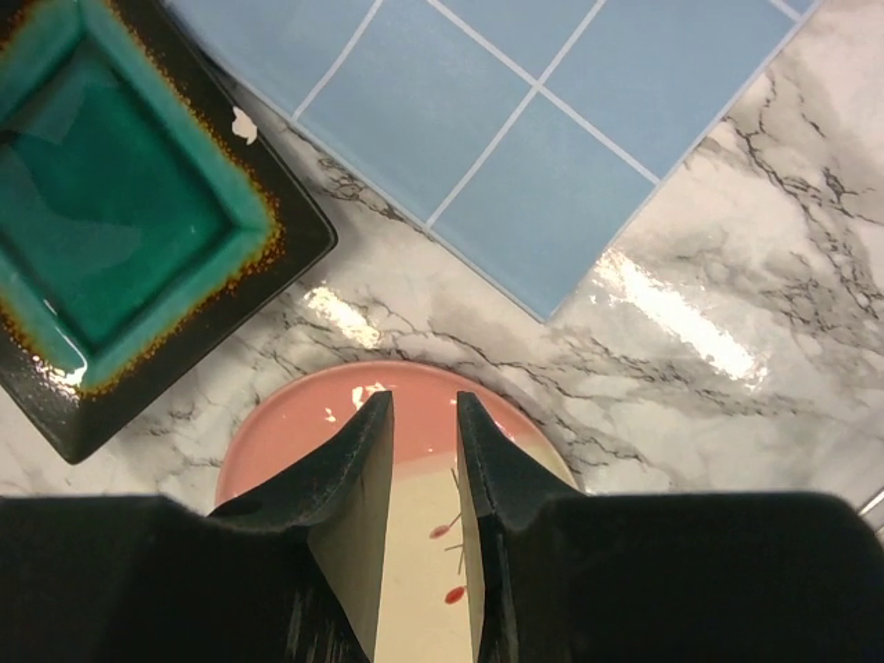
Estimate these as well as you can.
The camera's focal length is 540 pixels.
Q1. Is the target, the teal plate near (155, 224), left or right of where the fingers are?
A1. left

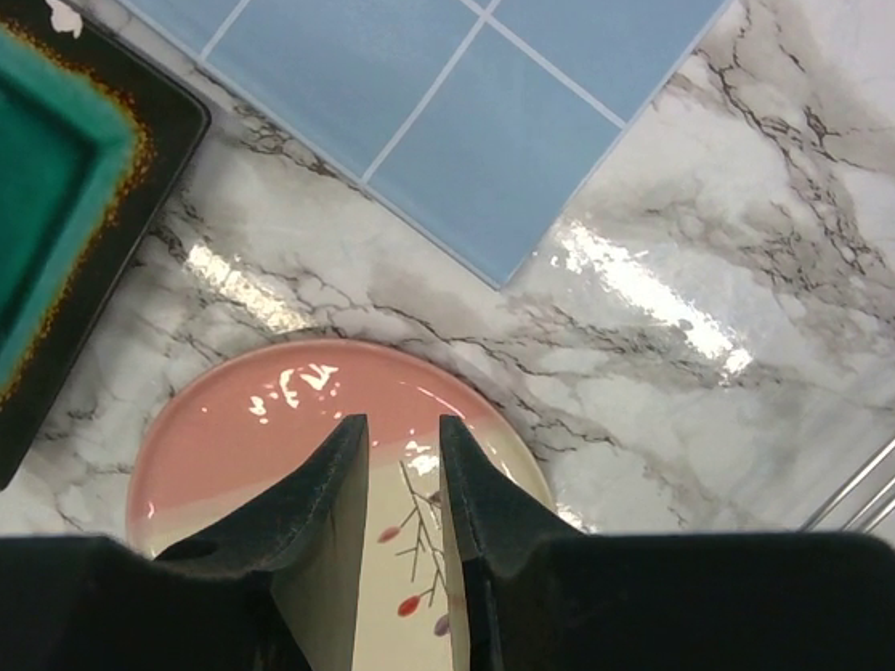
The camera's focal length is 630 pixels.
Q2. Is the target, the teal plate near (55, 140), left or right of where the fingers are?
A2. left

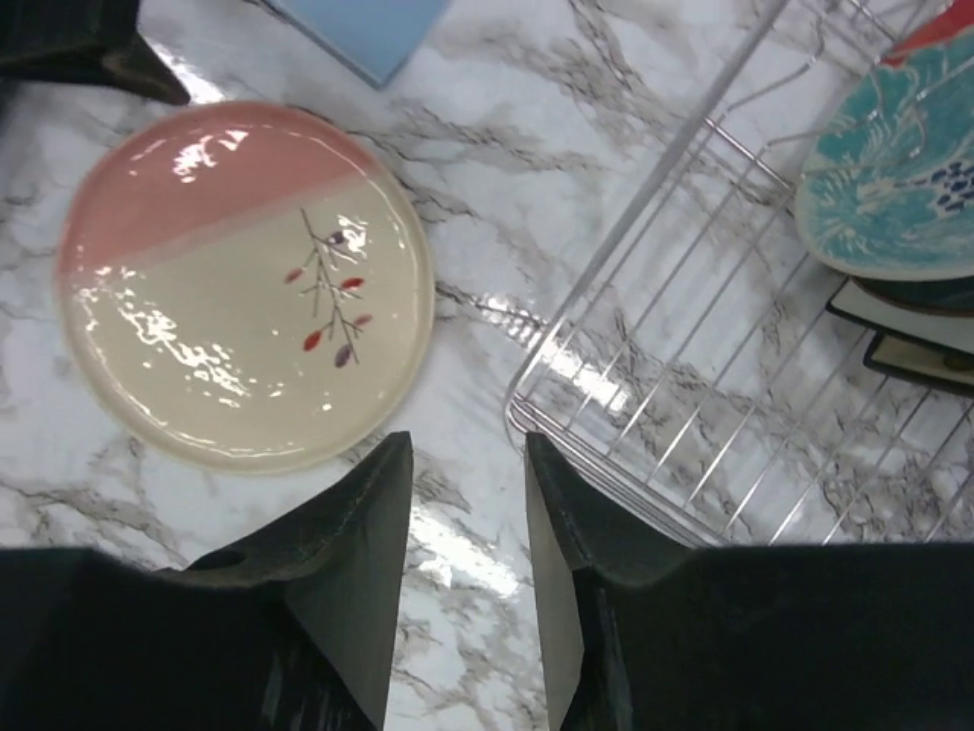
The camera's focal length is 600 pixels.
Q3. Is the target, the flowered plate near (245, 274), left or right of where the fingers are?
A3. left

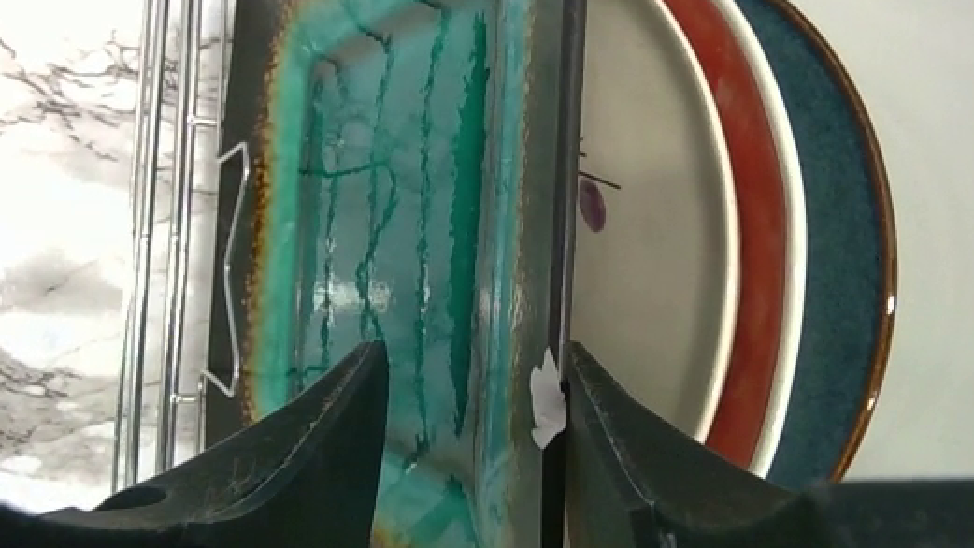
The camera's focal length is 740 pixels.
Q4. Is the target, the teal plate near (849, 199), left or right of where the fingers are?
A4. right

